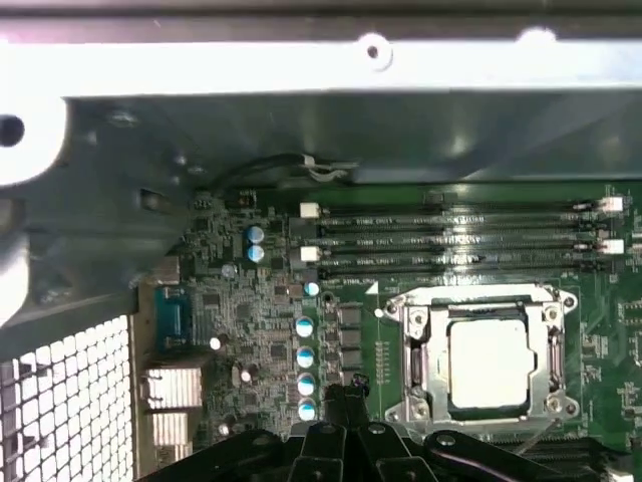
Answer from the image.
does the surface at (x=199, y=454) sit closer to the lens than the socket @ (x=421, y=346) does yep
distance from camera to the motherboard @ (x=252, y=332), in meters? approximately 0.203 meters
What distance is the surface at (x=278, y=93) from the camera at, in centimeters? approximately 5.4 centimeters
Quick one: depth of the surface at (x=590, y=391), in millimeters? approximately 210 millimeters
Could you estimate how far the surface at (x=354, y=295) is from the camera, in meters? approximately 0.205 meters
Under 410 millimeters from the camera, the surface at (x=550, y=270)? yep
